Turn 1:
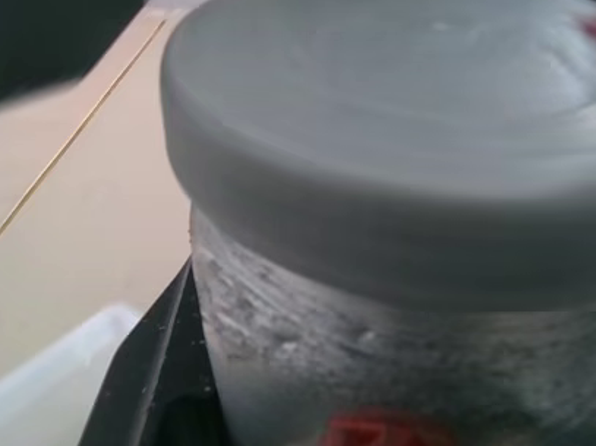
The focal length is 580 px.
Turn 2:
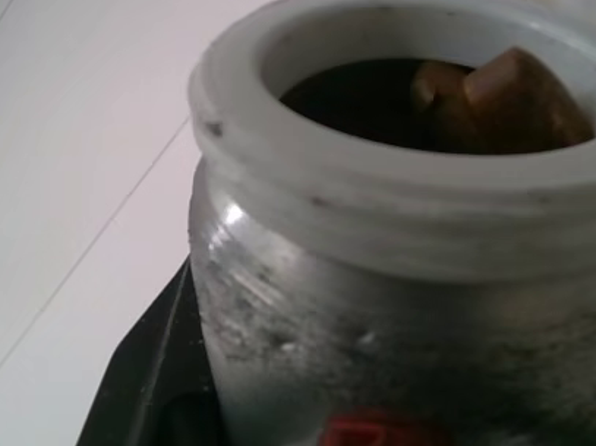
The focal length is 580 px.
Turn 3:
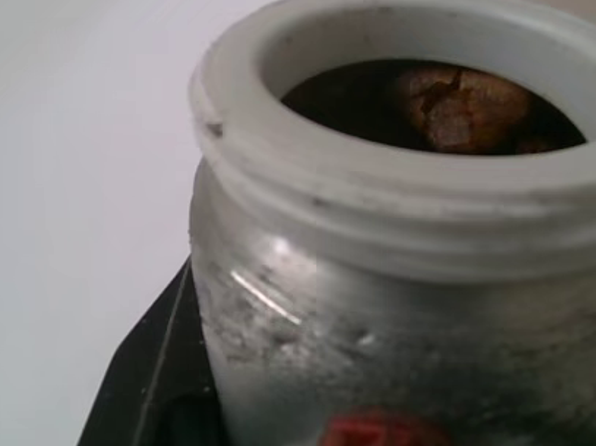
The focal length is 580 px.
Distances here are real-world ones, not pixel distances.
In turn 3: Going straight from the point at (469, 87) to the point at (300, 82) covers 0.02 m.
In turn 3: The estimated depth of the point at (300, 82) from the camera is 0.07 m.
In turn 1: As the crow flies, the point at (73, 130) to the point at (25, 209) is 0.11 m.
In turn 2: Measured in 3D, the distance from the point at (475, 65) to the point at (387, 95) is 0.01 m.
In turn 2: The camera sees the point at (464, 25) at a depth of 0.06 m.
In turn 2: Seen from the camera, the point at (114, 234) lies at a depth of 0.79 m.
